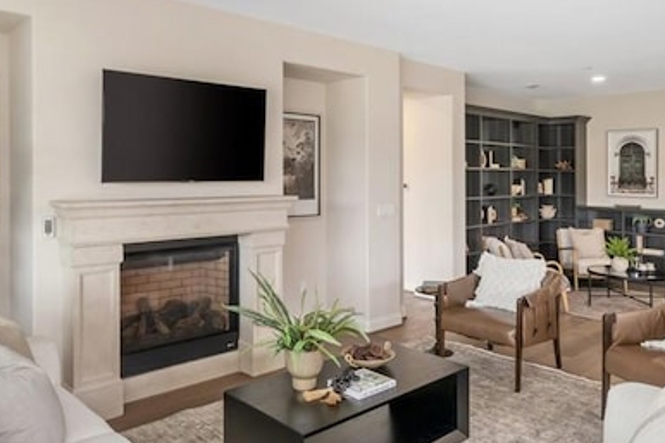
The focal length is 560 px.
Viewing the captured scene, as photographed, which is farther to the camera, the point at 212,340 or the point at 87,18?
the point at 212,340

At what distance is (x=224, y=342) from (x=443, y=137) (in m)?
3.48

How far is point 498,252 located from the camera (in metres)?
5.69

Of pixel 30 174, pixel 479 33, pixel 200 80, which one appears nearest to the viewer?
pixel 30 174

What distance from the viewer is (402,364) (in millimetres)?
3006

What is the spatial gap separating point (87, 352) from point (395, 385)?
6.24 ft

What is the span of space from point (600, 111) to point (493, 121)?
183 cm

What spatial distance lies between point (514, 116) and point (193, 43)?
16.4 feet

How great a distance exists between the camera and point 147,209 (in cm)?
353

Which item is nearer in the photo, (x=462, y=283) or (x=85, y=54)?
(x=85, y=54)

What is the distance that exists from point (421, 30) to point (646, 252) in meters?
5.03

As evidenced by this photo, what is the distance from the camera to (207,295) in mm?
4137

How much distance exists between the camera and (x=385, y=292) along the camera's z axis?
545 centimetres

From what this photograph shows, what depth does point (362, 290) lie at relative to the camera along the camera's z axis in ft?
17.4

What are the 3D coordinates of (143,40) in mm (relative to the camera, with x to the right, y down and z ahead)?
(-1230, -1184, 3630)

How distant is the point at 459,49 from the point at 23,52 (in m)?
3.62

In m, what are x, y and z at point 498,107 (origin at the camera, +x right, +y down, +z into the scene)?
(2.36, -1.62, 7.92)

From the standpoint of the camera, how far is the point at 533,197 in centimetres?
820

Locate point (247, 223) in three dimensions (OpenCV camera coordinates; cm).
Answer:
(-61, 1, 407)

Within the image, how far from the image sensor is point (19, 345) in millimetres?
2276

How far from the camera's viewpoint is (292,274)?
517cm

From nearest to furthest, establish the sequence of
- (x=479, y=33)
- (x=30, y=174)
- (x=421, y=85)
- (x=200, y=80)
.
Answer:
(x=30, y=174)
(x=200, y=80)
(x=479, y=33)
(x=421, y=85)

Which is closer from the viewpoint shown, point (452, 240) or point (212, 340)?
point (212, 340)
